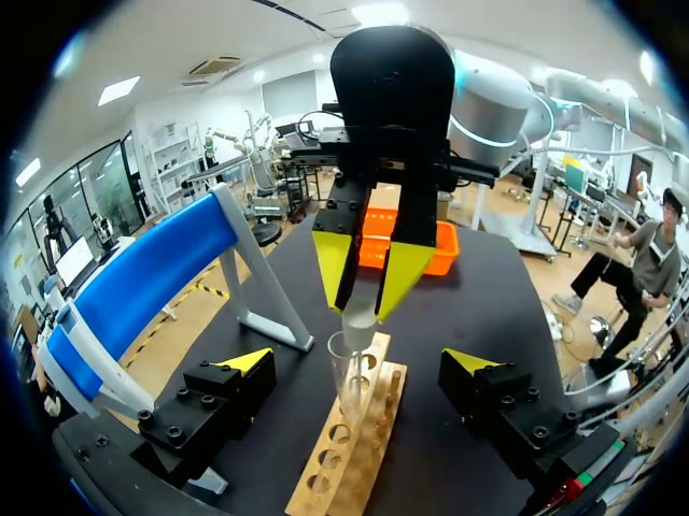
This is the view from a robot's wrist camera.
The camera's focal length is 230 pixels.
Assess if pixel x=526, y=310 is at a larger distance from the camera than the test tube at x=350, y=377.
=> Yes
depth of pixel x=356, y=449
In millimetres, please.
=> That's 216 mm.
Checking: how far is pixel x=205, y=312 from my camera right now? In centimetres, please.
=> That's 146.3 cm.
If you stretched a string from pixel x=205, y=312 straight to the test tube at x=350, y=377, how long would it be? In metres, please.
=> About 1.774 m.
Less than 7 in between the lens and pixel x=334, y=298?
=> Yes
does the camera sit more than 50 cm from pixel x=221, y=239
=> No
